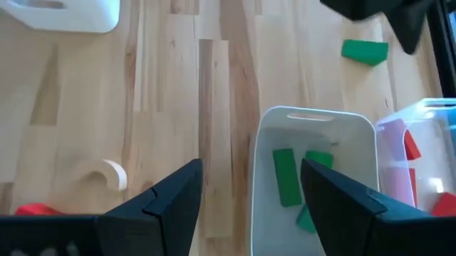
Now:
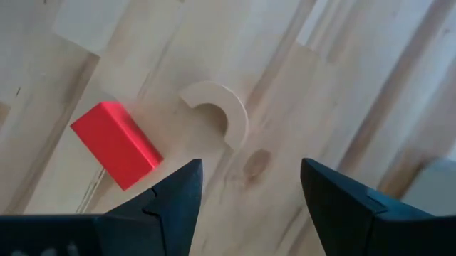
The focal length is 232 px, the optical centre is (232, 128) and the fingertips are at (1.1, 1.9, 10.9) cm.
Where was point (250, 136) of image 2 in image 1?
[134, 178]
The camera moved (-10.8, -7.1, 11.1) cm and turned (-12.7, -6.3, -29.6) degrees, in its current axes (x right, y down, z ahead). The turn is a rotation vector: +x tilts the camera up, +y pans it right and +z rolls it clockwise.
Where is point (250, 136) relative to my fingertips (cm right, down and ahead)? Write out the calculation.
In image 1: (134, 178)
Lens distortion: small
Corrected for the turn = (134, 178) rotated by (12.7, 6.3, 29.6) degrees = (163, 81)
Shift in x = 163 - 250 = -87 px
Pixels from centre = 163 - 232 = -69 px
Depth = (focal length · move right - pixels from centre · move ahead) / shift = (232 · (-10.8) - (-69) · 11.1) / (-87) = (-2505.6 - (-765.9)) / (-87) = -1739.7 / (-87) = 20.0 cm
Right of the camera = (x - centre x) · depth / focal length = (250 - 232) · 20.0 / 232 = 1.6 cm
Down from the camera = (y - centre y) · depth / focal length = (136 - 128) · 20.0 / 232 = 0.7 cm
Offset = (right, down, depth) - fingertips = (1.6, 0.7, 20.0) - (1.1, 1.9, 10.9) = (0.5, -1.2, 9.1) cm
Between the fingers? no
